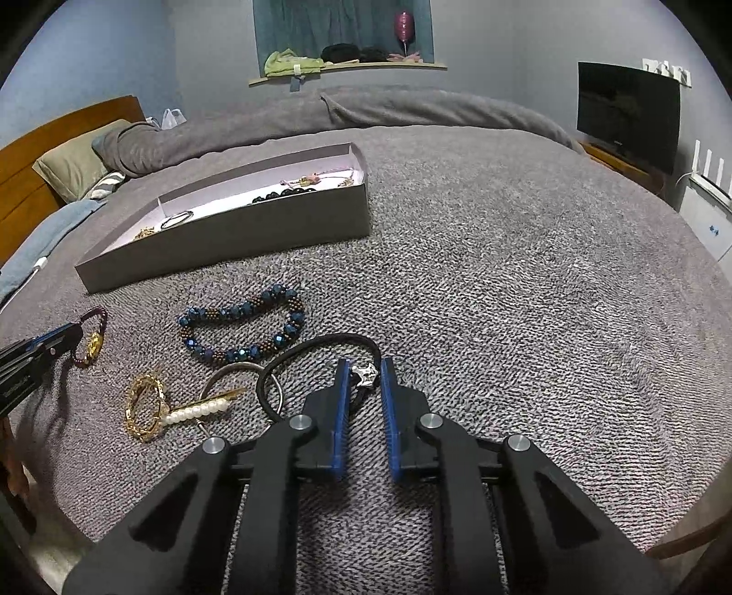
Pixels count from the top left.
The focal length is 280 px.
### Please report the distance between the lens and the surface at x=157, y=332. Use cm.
13.9 centimeters.

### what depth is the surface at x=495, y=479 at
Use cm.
6.1 centimeters.

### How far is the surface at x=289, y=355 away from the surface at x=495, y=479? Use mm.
104 millimeters.

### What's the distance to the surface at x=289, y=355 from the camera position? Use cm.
13.1 centimeters.

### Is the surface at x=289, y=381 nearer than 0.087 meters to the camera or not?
No.

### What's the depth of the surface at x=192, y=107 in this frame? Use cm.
170.4 centimeters.

